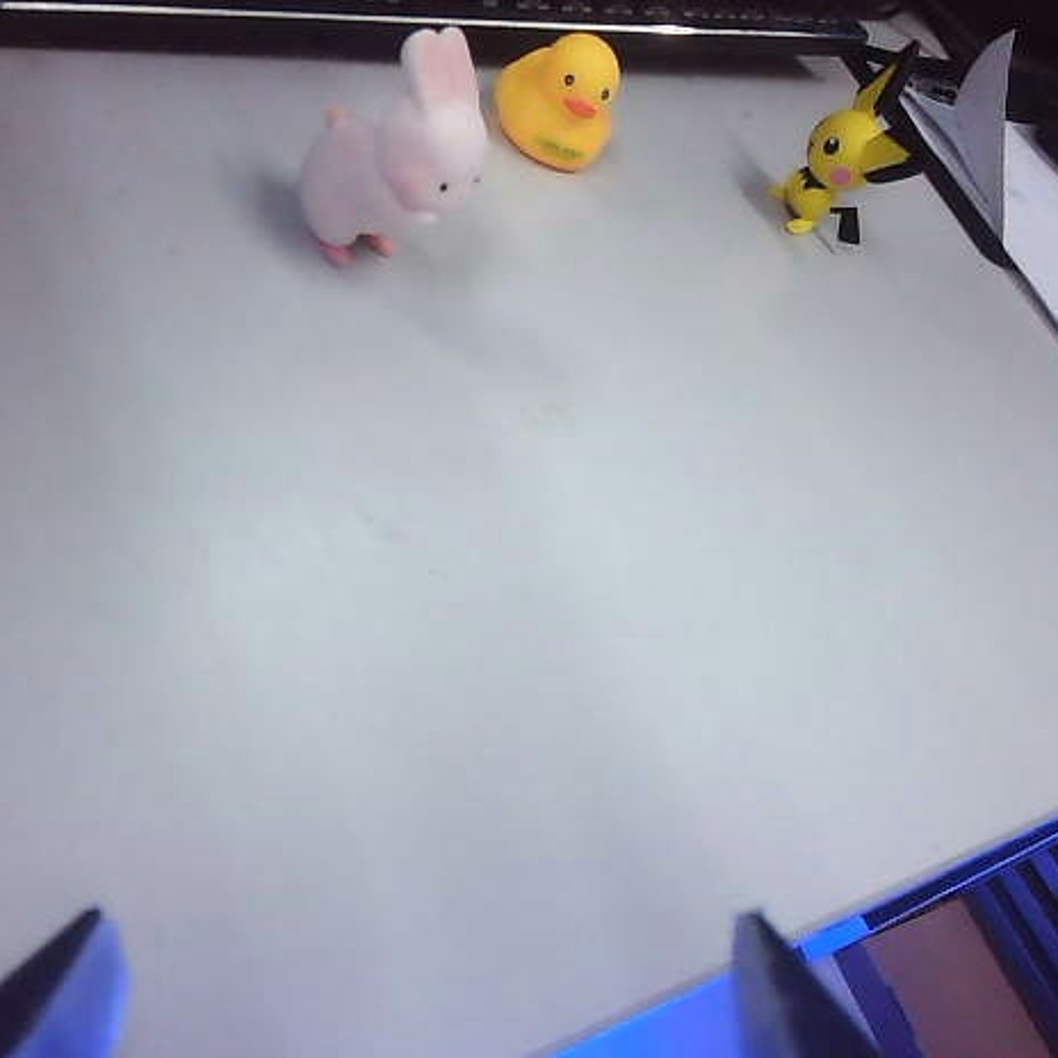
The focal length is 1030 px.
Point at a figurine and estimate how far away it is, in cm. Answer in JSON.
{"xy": [555, 94], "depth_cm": 36.7}
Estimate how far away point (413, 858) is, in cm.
20.1
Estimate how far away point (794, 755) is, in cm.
25.6
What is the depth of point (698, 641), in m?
0.267
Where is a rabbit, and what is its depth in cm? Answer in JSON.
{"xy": [381, 178], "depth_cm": 27.5}
